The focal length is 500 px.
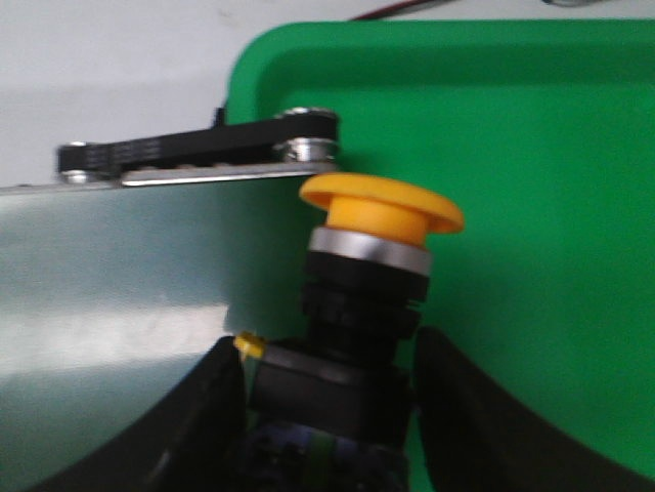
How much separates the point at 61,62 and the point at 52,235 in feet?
0.410

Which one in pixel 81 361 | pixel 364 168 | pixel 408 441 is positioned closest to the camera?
pixel 408 441

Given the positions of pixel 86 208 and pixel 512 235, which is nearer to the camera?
pixel 86 208

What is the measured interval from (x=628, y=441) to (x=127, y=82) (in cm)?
31.4

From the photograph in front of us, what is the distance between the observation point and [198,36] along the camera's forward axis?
27.2 cm

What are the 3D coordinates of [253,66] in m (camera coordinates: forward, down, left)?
(0.239, -0.079, 0.034)

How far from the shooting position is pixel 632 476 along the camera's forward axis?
65mm

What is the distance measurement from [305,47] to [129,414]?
17.7cm

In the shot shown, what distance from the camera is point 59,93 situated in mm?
259

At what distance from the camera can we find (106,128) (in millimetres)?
258

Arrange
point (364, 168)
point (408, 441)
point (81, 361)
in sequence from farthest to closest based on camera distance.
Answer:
1. point (364, 168)
2. point (81, 361)
3. point (408, 441)

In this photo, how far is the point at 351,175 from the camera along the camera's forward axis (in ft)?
0.375

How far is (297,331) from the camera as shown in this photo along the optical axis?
18.6 cm

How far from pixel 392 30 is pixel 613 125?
0.138 m

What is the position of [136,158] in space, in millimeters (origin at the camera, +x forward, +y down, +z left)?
(203, -30, 75)

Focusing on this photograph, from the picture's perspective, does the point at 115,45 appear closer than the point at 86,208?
No

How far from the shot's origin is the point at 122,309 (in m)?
0.183

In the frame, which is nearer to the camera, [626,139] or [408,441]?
[408,441]

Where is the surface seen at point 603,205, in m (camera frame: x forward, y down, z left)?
(0.276, -0.016, -0.151)

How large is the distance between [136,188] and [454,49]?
0.555ft

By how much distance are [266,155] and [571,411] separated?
7.76 inches

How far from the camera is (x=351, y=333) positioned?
0.338 ft

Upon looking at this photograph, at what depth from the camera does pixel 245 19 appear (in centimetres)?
27.7
